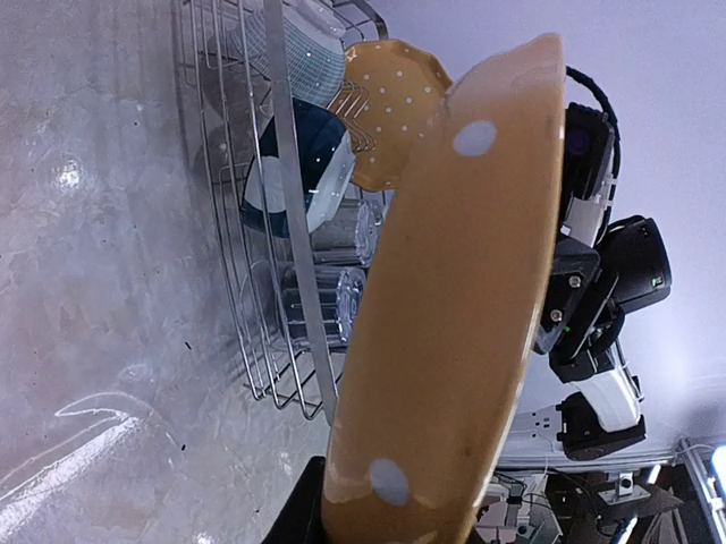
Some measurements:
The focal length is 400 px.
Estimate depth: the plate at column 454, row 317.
About 0.052 m

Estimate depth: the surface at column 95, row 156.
About 0.210 m

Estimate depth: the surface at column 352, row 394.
About 0.061 m

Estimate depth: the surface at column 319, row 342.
About 0.276 m

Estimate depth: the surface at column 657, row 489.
About 0.683 m

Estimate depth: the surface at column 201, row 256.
About 0.313 m

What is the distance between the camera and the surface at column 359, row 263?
About 0.367 m

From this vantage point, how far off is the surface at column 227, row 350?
About 0.343 m

